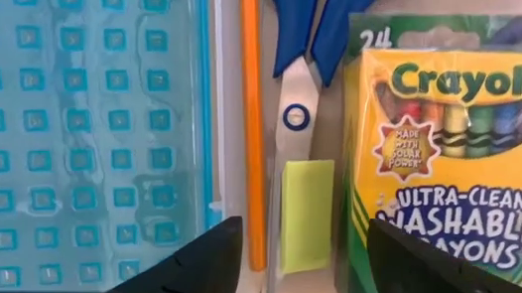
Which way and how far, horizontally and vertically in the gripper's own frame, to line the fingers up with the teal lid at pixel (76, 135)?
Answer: Left by 97mm, up by 26mm
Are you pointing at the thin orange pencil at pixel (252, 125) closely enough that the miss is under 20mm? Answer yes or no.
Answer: No
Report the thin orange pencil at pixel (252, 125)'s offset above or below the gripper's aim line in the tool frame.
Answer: Up by 31mm
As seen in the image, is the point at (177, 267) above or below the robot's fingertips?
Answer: Below
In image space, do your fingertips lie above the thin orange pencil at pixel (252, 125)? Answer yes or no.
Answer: No
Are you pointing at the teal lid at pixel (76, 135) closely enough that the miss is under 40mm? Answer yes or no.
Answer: No
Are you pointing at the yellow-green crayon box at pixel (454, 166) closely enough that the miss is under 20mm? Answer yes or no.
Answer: No
